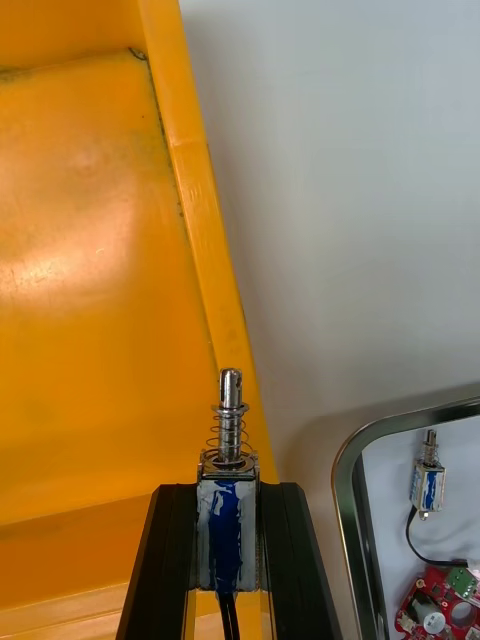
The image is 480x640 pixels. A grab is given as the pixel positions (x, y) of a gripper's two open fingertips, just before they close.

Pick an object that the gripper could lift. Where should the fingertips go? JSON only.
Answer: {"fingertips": [[396, 469], [452, 472]]}

